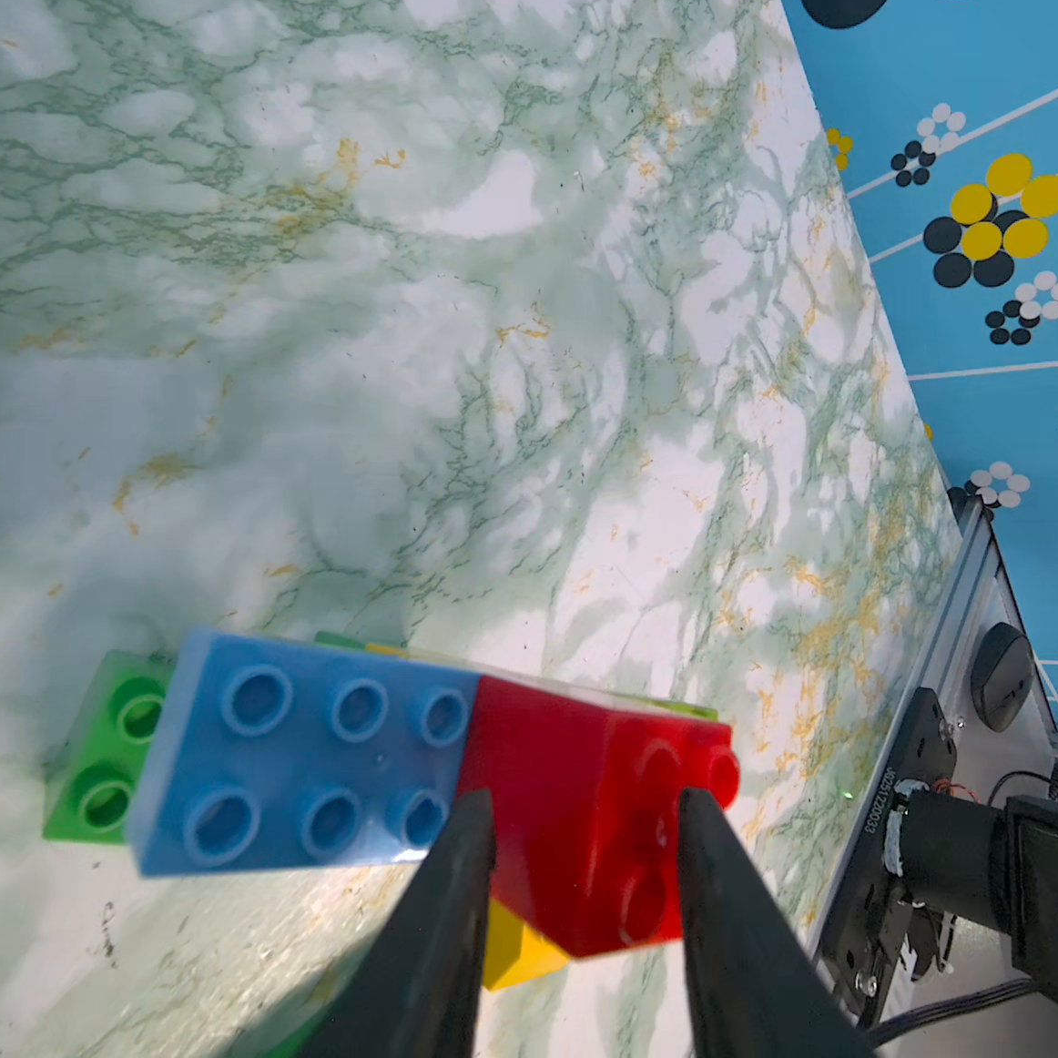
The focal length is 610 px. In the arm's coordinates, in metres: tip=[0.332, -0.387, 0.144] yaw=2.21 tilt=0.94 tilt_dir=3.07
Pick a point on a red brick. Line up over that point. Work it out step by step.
Red brick: pixel (578, 817)
Where the gripper would land: (572, 825)
Gap right in the image ≈ -0.004 m
Gap up in the image ≈ 0.003 m
Image right, in the arm's axes = (cos(yaw), sin(yaw)) = (cos(2.21), sin(2.21)) = (-0.597, 0.803)
Image up, in the arm's axes = (-sin(yaw), cos(yaw)) = (-0.803, -0.597)
Move = gap right × image right + gap up × image up = -0.004 × (-0.597, 0.803) + 0.003 × (-0.803, -0.597) = (0.000, -0.005) m
Target = tip + move = (0.332, -0.387) + (0.000, -0.005) = (0.332, -0.392) m
Distance to move = √(0.000² + (-0.005)²) = 0.005 m
Already lined up (within 0.02 m)? 0.005 < 0.02, so yes
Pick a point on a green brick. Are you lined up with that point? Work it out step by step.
Green brick: pixel (105, 751)
Where the gripper would land: (572, 825)
Gap right in the image ≈ -0.053 m
Gap up in the image ≈ 0.004 m
Image right, in the arm's axes = (cos(yaw), sin(yaw)) = (cos(2.21), sin(2.21)) = (-0.597, 0.803)
Image up, in the arm's axes = (-sin(yaw), cos(yaw)) = (-0.803, -0.597)
Move = gap right × image right + gap up × image up = -0.053 × (-0.597, 0.803) + 0.004 × (-0.803, -0.597) = (0.028, -0.045) m
Target = tip + move = (0.332, -0.387) + (0.028, -0.045) = (0.360, -0.432) m
Distance to move = √(0.028² + (-0.045)²) = 0.053 m
Lined up (within 0.02 m)? 0.053 ≥ 0.02, so no
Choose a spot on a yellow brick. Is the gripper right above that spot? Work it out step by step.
Yellow brick: pixel (513, 951)
Where the gripper would land: (572, 825)
Gap right in the image ≈ 0.063 m, after correcting for the viewing angle (in raw pixels, the point is left of the landing spot)
Gap up in the image ≈ -0.072 m
Image right, in the arm's axes = (cos(yaw), sin(yaw)) = (cos(2.21), sin(2.21)) = (-0.597, 0.803)
Image up, in the arm's axes = (-sin(yaw), cos(yaw)) = (-0.803, -0.597)
Move = gap right × image right + gap up × image up = 0.063 × (-0.597, 0.803) + (-0.072) × (-0.803, -0.597) = (0.020, 0.094) m
Target = tip + move = (0.332, -0.387) + (0.020, 0.094) = (0.352, -0.293) m
Distance to move = √(0.020² + 0.094²) = 0.096 m
Lined up (within 0.02 m)? 0.096 ≥ 0.02, so no
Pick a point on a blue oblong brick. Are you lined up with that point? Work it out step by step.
Blue oblong brick: pixel (304, 759)
Where the gripper would land: (572, 825)
Gap right in the image ≈ -0.034 m
Gap up in the image ≈ 0.010 m
Image right, in the arm's axes = (cos(yaw), sin(yaw)) = (cos(2.21), sin(2.21)) = (-0.597, 0.803)
Image up, in the arm's axes = (-sin(yaw), cos(yaw)) = (-0.803, -0.597)
Move = gap right × image right + gap up × image up = -0.034 × (-0.597, 0.803) + 0.010 × (-0.803, -0.597) = (0.012, -0.033) m
Target = tip + move = (0.332, -0.387) + (0.012, -0.033) = (0.344, -0.420) m
Distance to move = √(0.012² + (-0.033)²) = 0.035 m
Lined up (within 0.02 m)? 0.035 ≥ 0.02, so no
